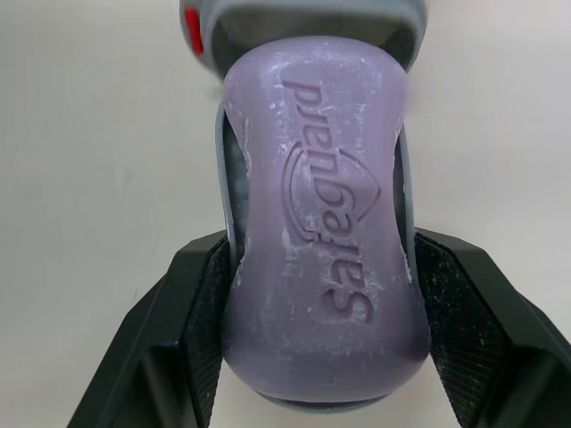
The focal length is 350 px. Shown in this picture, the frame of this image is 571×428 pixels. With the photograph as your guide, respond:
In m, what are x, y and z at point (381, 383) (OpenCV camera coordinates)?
(0.020, 0.036, 0.072)

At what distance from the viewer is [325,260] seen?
2.84 inches

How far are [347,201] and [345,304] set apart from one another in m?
0.02

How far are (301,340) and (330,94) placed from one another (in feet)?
0.18

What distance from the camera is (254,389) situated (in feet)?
0.25

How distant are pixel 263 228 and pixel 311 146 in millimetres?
21

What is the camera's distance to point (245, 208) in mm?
90

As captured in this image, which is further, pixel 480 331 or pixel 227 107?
pixel 227 107

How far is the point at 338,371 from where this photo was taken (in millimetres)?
69

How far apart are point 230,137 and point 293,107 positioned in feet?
0.08

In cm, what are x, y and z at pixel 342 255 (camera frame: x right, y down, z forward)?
(1.1, 0.9, 7.3)

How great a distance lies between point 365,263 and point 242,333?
0.03 metres

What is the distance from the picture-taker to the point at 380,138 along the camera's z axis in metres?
0.08

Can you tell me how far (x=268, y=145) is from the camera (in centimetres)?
7.8

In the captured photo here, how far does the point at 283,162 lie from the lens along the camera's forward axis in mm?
76

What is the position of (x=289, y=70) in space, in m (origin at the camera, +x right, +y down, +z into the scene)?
(0.000, -0.033, 0.079)

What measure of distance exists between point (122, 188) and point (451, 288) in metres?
0.11

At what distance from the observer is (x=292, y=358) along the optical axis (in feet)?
0.23

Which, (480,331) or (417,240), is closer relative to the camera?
(480,331)

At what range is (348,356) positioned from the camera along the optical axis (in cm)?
7.0
